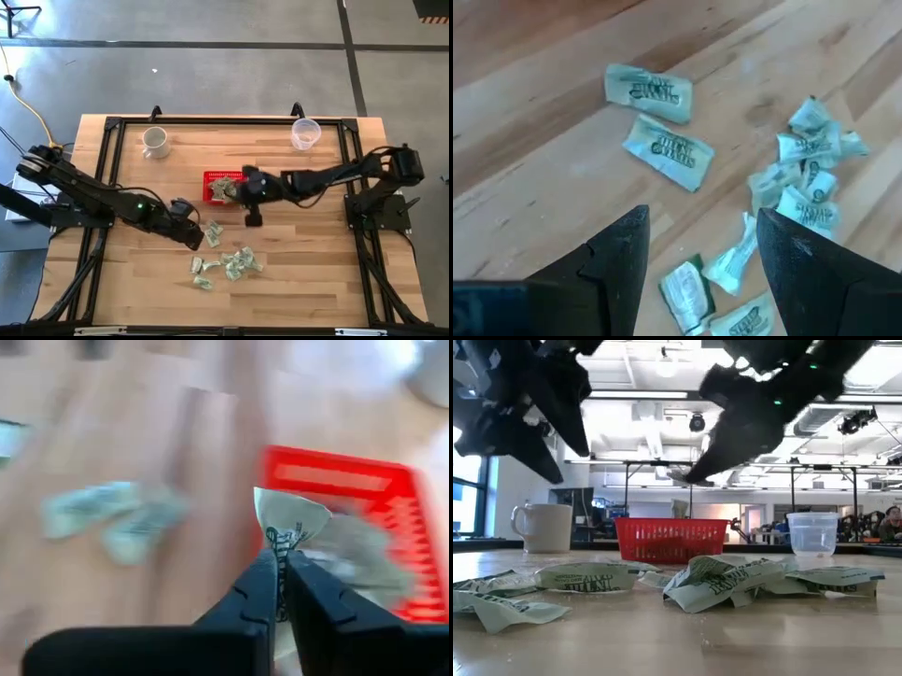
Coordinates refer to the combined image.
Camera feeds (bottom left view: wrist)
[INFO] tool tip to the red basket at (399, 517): 140 mm
